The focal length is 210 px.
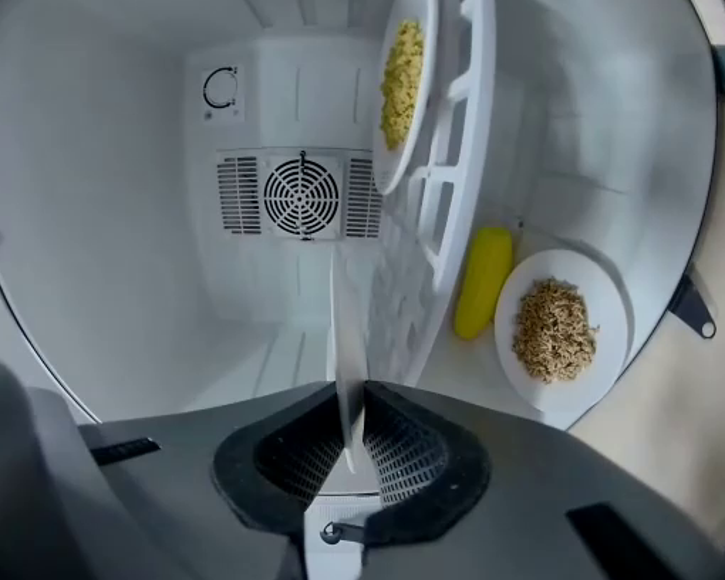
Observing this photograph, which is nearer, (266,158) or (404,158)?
(404,158)

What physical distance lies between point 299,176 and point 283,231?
0.201ft

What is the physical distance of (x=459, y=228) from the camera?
0.07 m

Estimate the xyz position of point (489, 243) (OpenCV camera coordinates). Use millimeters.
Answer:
(142, -50, 217)

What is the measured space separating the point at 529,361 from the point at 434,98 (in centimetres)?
22.9

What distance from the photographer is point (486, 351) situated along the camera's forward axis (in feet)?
0.85

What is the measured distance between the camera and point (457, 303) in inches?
11.00

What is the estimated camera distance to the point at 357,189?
0.684 ft

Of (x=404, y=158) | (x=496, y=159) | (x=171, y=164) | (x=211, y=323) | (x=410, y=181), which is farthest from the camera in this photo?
(x=211, y=323)

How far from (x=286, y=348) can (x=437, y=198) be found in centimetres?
24.0

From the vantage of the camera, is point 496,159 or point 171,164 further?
point 496,159

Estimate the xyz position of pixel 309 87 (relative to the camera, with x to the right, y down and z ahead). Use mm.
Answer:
(-49, -191, 151)

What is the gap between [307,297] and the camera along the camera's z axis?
0.27 m

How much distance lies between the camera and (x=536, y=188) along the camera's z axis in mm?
174

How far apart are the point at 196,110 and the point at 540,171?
35.9 centimetres

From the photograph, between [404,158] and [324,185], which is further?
[324,185]

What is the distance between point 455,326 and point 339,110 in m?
0.29

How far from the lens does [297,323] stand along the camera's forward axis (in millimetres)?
288

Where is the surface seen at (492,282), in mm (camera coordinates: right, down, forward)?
(150, -8, 227)

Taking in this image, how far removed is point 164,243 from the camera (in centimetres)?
16.4

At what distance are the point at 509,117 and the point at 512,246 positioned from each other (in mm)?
143

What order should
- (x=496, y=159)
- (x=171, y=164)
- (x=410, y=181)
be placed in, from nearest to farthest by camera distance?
1. (x=410, y=181)
2. (x=171, y=164)
3. (x=496, y=159)

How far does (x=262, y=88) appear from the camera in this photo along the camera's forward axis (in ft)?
0.48
